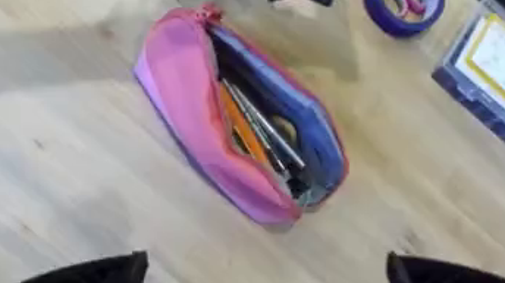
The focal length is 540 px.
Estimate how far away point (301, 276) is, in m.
0.54
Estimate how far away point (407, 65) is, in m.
0.64
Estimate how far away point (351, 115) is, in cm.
59.9
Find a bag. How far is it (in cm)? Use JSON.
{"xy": [201, 69], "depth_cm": 45.3}
